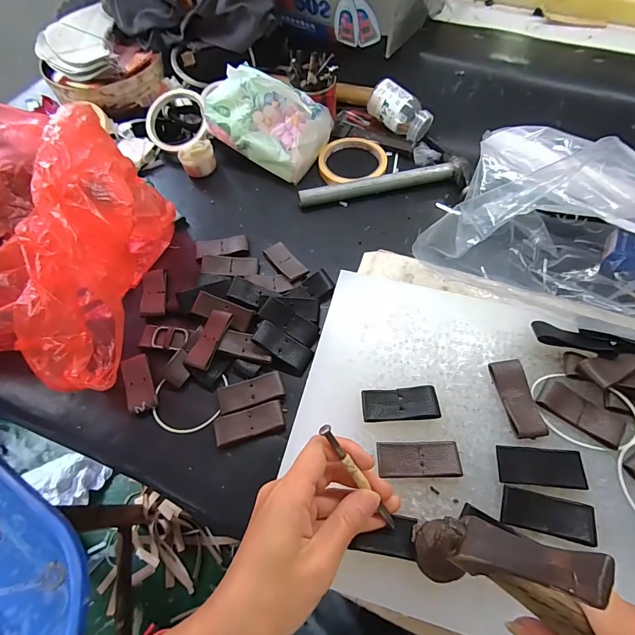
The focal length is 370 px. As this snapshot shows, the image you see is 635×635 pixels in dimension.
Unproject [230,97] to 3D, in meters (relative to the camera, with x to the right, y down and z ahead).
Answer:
(-0.108, -0.275, 0.459)

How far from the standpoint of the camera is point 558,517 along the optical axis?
259 millimetres

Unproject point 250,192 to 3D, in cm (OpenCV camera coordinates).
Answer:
(-9.1, -17.0, 50.0)

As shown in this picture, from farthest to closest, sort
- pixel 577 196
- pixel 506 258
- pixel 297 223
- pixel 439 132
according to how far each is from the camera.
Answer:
1. pixel 439 132
2. pixel 297 223
3. pixel 506 258
4. pixel 577 196

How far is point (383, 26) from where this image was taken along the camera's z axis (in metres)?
0.481

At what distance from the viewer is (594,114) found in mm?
470

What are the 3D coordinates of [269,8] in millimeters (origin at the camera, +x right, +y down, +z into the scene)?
(-63, -408, 486)

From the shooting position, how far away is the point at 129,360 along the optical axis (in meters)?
0.369

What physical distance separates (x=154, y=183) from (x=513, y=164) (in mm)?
456

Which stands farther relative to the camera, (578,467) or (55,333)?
(55,333)

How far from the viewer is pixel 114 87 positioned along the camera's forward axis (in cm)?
53.5

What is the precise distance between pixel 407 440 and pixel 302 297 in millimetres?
185

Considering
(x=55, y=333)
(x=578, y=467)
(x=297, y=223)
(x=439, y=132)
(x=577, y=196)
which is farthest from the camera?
(x=439, y=132)

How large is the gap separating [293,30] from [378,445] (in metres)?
0.589

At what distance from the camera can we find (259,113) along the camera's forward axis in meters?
0.461

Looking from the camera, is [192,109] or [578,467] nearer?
[578,467]

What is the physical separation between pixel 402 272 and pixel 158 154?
1.329 feet

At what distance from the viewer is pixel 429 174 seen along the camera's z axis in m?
0.482

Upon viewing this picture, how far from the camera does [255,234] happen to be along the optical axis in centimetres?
46.1

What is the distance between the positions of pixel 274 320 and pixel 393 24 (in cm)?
42.2

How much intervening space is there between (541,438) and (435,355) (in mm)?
102

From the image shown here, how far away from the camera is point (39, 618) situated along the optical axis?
0.478 meters

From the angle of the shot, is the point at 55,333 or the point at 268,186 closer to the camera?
the point at 55,333
